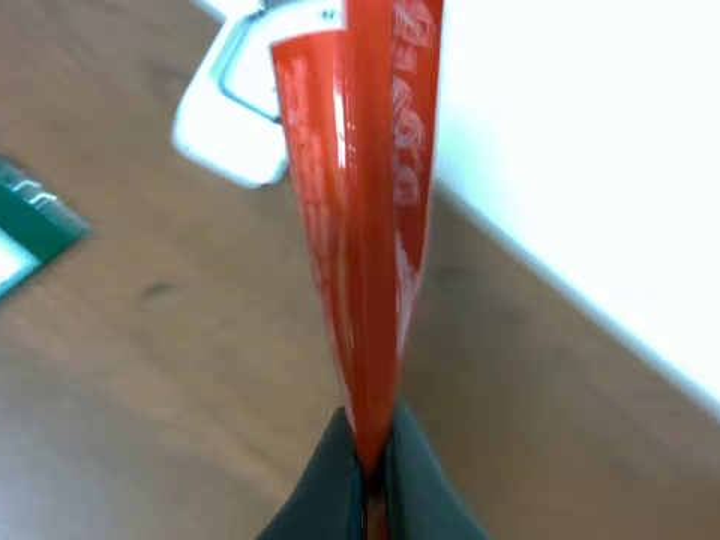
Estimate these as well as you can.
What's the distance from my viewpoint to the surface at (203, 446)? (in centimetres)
approx. 36.4 centimetres
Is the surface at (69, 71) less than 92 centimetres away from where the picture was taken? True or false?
true
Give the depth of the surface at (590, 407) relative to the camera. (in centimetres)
approx. 50.6 centimetres
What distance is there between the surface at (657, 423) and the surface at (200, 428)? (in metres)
approx. 0.482 metres
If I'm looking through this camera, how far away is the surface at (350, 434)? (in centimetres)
approx. 7.8 centimetres
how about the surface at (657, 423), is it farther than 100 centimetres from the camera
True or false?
false
